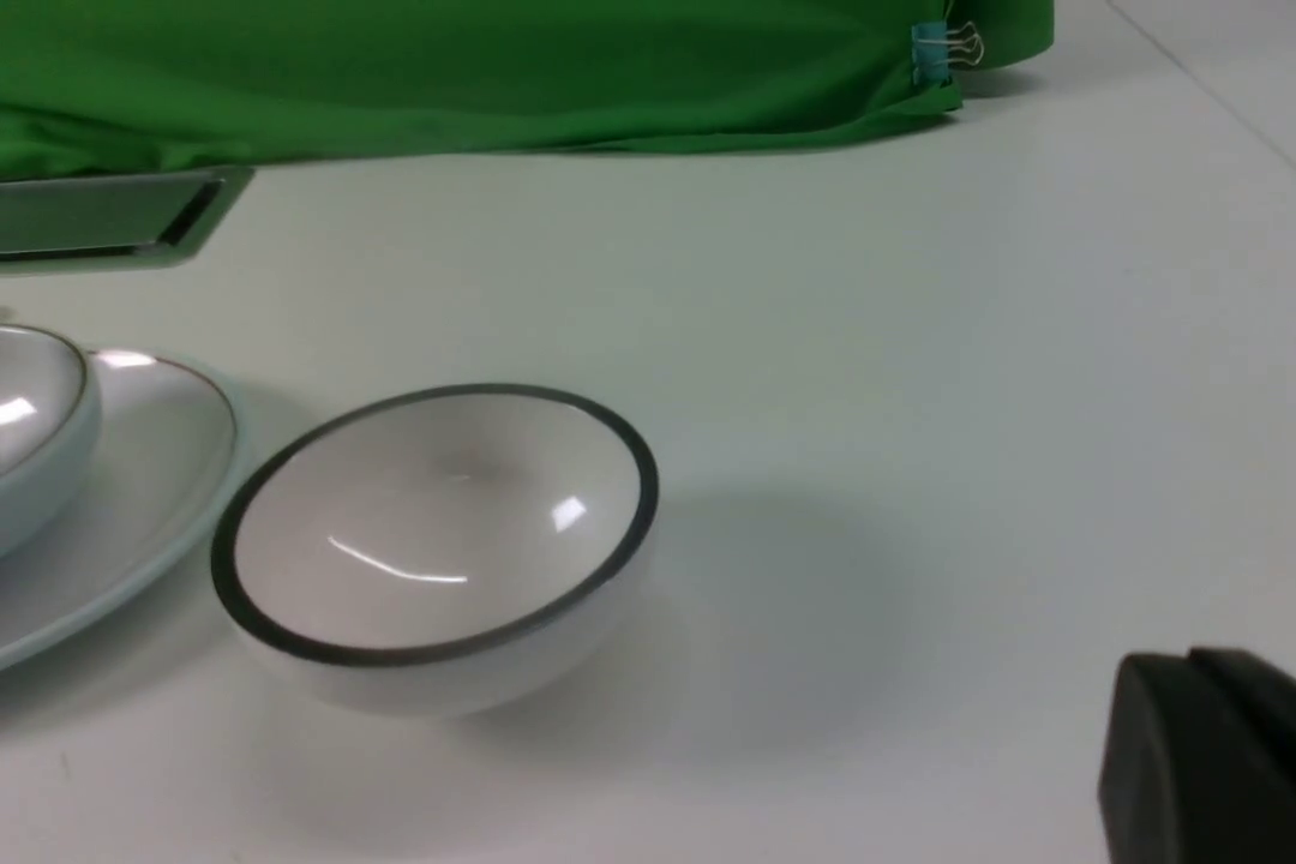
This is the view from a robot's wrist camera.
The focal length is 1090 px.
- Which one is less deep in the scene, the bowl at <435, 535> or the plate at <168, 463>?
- the bowl
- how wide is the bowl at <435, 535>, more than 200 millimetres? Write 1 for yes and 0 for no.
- 0
